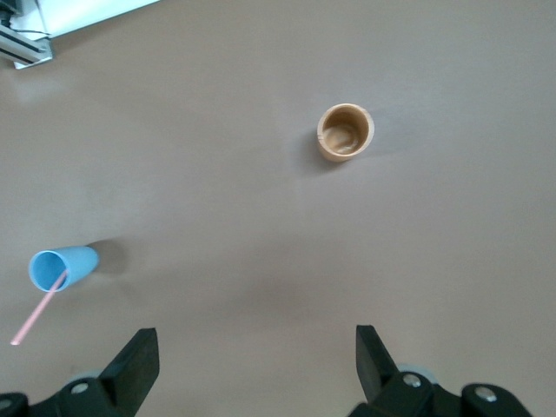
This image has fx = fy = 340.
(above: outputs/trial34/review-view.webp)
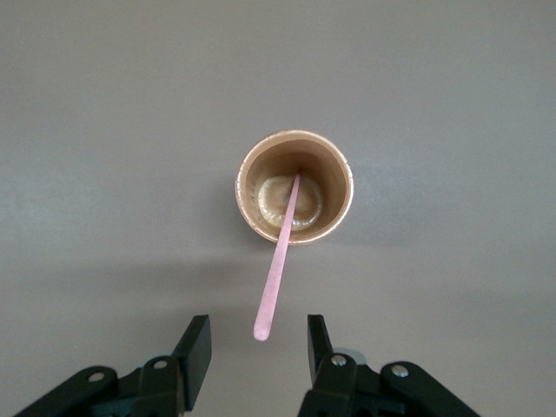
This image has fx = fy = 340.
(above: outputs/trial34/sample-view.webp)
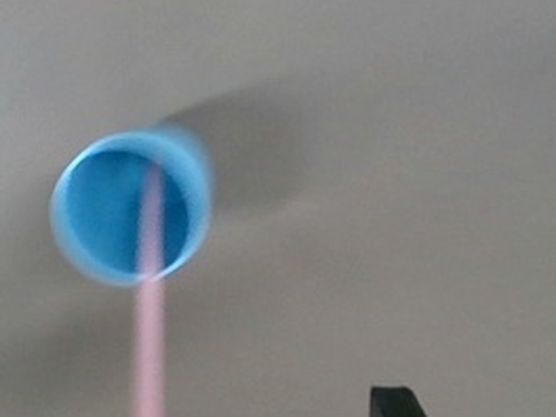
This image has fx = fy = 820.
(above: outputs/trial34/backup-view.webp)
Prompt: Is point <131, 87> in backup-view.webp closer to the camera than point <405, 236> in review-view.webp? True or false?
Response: True

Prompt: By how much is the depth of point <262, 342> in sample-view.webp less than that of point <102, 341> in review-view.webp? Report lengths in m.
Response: 0.383 m

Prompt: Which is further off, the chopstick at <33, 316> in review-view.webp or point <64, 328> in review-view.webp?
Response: Point <64, 328> in review-view.webp

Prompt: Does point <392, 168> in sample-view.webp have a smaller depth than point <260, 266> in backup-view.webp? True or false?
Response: True

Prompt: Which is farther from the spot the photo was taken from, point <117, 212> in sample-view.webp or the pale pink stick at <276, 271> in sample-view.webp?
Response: Point <117, 212> in sample-view.webp

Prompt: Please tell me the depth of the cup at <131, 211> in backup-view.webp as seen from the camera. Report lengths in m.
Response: 0.494 m

